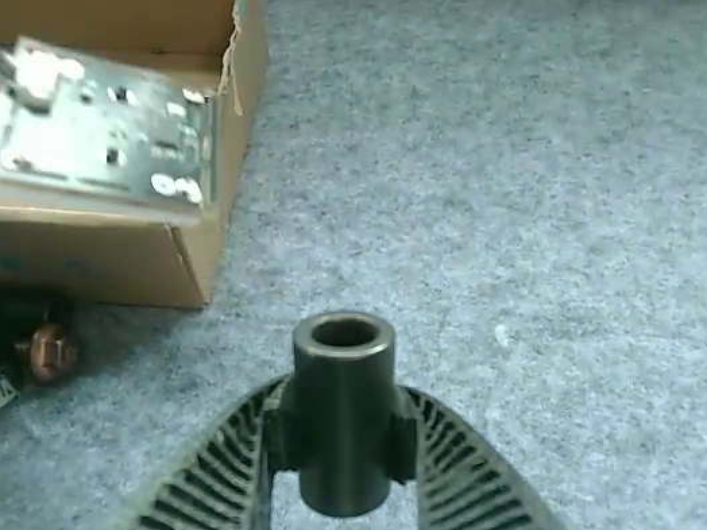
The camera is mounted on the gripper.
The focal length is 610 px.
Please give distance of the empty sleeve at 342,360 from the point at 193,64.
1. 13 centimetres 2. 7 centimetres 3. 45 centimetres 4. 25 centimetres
4. 25 centimetres
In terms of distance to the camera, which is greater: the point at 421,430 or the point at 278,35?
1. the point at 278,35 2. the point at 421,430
1. the point at 278,35
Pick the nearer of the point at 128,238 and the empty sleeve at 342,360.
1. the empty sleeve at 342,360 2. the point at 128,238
1. the empty sleeve at 342,360
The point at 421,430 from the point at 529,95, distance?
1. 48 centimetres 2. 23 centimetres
2. 23 centimetres
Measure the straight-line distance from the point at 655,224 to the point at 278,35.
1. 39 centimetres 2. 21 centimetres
2. 21 centimetres
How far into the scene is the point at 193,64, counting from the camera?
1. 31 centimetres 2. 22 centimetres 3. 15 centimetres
1. 31 centimetres
